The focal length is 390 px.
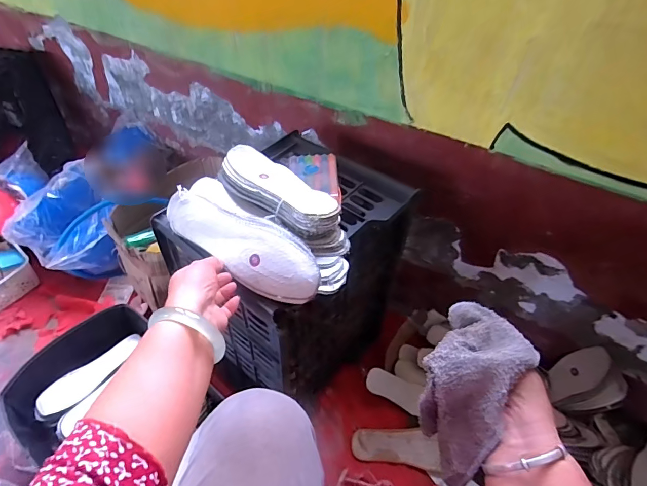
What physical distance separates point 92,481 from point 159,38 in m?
1.04

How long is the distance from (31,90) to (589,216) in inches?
67.84

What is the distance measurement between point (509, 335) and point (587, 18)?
16.99 inches

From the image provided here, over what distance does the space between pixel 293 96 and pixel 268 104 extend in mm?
76

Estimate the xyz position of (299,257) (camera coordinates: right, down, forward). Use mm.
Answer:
(-30, 17, 464)

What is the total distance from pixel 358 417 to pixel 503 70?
2.307 ft

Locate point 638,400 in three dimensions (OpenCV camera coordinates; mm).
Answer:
(623, 314, 846)

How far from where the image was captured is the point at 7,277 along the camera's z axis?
1.00 meters

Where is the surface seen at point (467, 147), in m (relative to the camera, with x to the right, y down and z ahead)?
(0.248, -0.166, 0.713)

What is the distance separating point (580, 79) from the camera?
58.5cm

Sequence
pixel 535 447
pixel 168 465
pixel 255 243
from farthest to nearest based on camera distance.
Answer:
pixel 255 243, pixel 535 447, pixel 168 465

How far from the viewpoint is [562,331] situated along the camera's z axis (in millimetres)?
846

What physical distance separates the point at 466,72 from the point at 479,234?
0.32 meters

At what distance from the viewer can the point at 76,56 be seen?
124.1cm

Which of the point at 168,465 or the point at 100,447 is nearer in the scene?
the point at 100,447

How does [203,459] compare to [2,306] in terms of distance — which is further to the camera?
[2,306]

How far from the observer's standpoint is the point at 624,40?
0.53 m

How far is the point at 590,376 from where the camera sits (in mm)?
838

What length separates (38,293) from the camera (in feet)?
3.47

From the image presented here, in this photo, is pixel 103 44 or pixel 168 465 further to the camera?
pixel 103 44

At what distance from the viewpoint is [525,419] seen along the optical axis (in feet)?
1.11

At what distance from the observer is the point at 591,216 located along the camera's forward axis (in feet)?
2.22

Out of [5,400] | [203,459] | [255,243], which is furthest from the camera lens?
[5,400]
